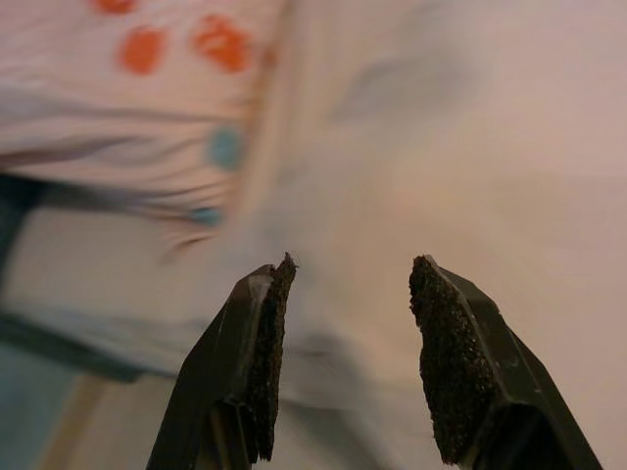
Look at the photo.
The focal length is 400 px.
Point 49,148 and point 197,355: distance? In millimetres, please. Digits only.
409
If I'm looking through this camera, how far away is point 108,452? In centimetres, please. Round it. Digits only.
83
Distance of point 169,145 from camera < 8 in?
No.
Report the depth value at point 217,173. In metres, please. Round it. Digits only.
0.43
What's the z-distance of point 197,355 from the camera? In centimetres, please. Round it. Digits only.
7
